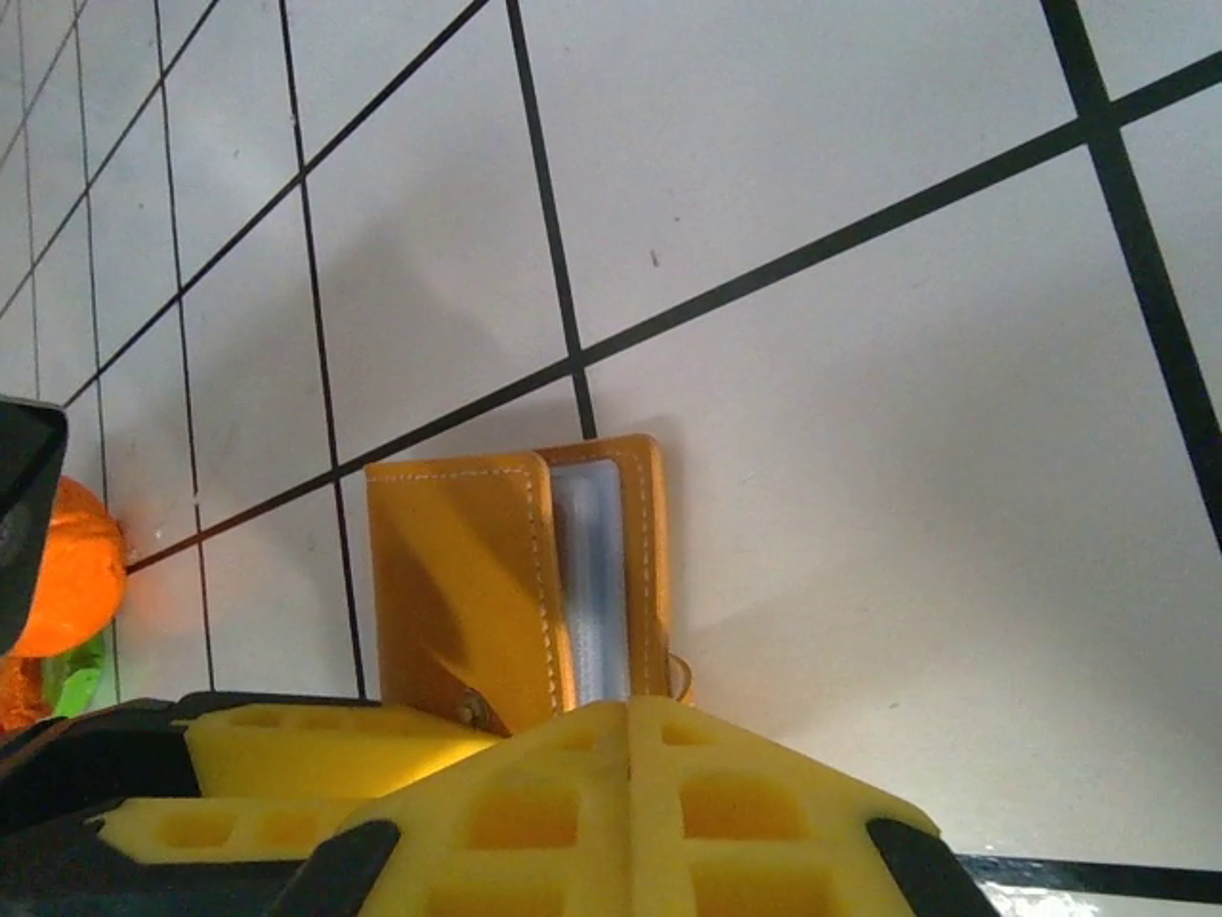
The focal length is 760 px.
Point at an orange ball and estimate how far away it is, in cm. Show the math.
Location: (83, 577)
Endpoints: (58, 653), (100, 505)
Span in the image = sqrt((100 - 58)**2 + (653 - 505)**2) = 154 px
Physical span ~ 6.4 cm
Distance = focal length * physical span / span in the image = 760 * 6.4 / 154 = 31.6 cm
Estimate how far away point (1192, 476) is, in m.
0.096
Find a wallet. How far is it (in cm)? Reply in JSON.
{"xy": [524, 583], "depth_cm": 14.1}
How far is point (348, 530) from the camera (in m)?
0.220
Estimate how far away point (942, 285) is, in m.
0.116
